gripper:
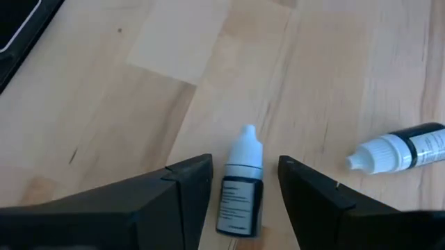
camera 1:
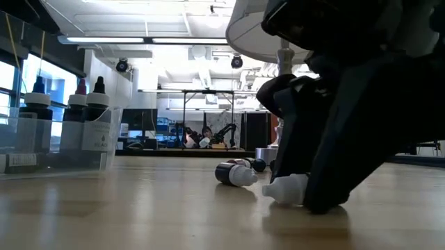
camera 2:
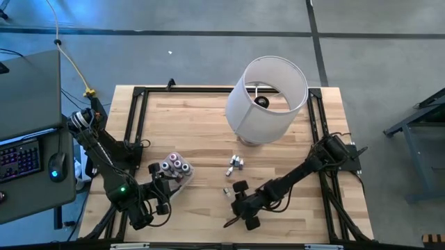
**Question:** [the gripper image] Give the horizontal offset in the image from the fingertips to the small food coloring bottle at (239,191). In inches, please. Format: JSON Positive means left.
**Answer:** {"left_in": 0.2}

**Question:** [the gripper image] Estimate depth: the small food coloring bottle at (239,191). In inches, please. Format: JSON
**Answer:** {"estimate_in": 3.5}

